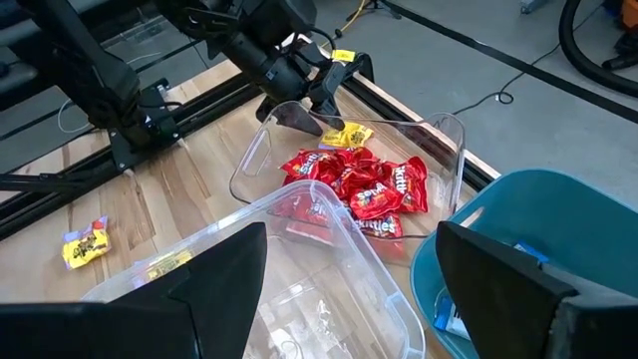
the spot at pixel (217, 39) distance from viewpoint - 41 cm
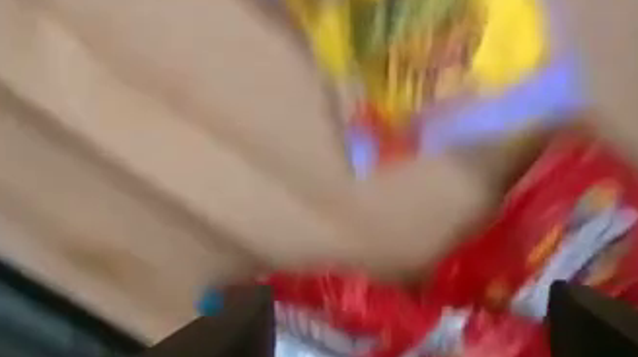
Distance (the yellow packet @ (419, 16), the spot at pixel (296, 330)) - 15 cm
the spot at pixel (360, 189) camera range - 23 cm
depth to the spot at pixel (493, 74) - 19 cm
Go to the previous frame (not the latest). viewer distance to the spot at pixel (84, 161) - 61 cm
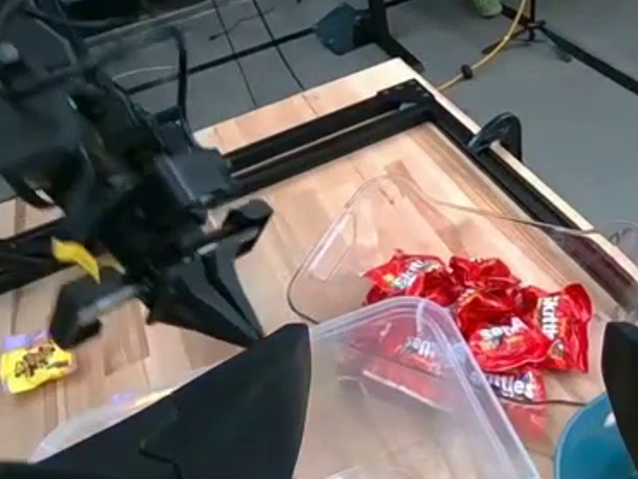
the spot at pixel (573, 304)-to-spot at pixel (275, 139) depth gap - 30 cm
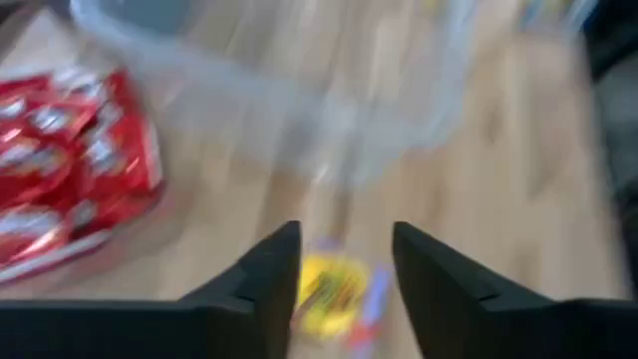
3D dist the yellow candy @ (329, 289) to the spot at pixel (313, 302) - 2 cm
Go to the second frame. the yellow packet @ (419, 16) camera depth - 18 cm
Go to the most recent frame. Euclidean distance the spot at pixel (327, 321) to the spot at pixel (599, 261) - 33 cm
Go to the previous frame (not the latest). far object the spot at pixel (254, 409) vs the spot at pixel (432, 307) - The spot at pixel (432, 307)
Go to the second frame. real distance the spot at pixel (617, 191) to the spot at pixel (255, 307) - 16 cm
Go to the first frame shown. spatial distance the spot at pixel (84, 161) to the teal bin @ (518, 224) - 73 cm
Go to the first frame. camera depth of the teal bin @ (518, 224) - 35 cm
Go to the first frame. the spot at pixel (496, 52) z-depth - 185 cm
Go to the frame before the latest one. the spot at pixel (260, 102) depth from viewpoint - 253 cm
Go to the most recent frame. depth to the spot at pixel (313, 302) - 29 cm
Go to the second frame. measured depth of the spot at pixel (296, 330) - 27 cm
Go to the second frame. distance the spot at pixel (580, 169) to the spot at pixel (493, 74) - 5 cm
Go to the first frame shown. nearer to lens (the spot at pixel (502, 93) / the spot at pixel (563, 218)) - The spot at pixel (563, 218)
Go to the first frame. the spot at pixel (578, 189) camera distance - 28 cm
